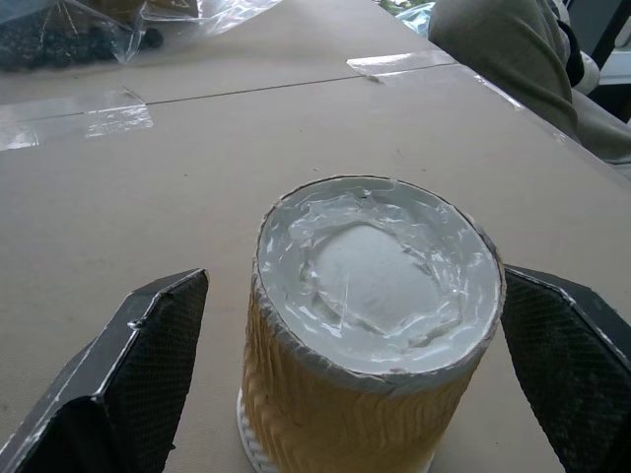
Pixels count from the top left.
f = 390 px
### In this picture, how far from the camera is the upturned paper cup located at <370, 334>?
[1] 0.077 m
[2] 0.019 m
[3] 0.038 m
[1] 0.077 m

### In this picture, how far from the camera is the spot at <381, 149>?
[1] 0.131 m
[2] 0.261 m
[3] 1.037 m
[4] 0.521 m
[2] 0.261 m

### What's the range from the camera to the spot at <388, 107>?
[1] 0.180 m
[2] 0.308 m
[3] 0.106 m
[4] 0.525 m
[2] 0.308 m

### Identify whichever of the spot at <104, 395> and the spot at <523, 283> lies farther from the camera.
[1] the spot at <523, 283>
[2] the spot at <104, 395>
[1] the spot at <523, 283>

